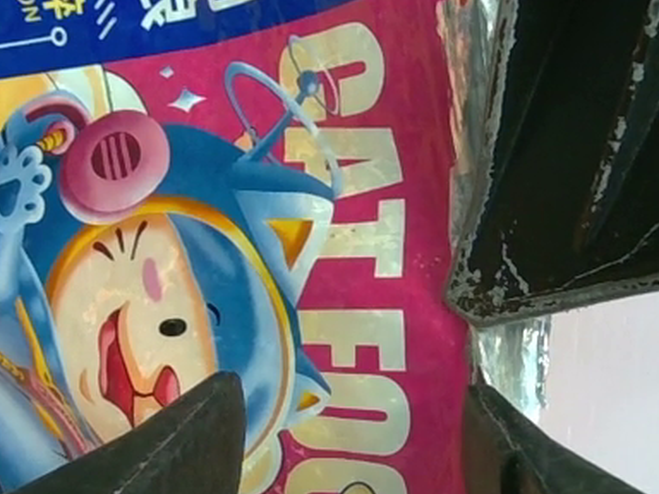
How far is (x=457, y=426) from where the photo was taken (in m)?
0.156

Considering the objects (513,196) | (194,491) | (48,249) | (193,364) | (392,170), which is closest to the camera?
(194,491)

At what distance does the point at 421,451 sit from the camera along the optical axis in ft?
0.534

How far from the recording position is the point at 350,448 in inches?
6.78

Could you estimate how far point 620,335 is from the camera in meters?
0.555

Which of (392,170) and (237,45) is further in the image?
(237,45)

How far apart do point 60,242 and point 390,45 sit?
4.28 inches

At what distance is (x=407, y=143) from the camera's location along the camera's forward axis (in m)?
0.162

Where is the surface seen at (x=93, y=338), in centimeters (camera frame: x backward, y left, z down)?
(-20.1, 6.3, 2.5)

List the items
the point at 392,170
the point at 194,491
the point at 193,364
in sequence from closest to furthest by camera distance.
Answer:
the point at 194,491 → the point at 392,170 → the point at 193,364

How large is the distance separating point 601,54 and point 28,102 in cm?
17.1

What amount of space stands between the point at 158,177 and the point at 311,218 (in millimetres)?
48

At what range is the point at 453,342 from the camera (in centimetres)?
15.7

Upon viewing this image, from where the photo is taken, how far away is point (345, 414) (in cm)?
17.2

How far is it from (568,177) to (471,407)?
0.043 m

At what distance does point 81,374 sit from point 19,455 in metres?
0.058

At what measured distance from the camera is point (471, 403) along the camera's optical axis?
0.408 ft

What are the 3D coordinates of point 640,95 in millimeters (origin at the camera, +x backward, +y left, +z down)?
(-111, -48, -23)

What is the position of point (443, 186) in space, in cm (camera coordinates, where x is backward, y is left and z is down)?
(-15.6, -2.4, -1.3)

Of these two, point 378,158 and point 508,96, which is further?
point 378,158

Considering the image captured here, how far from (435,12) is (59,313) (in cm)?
12.8

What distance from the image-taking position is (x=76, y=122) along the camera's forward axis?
21.6 centimetres

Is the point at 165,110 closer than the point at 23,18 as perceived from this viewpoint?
Yes
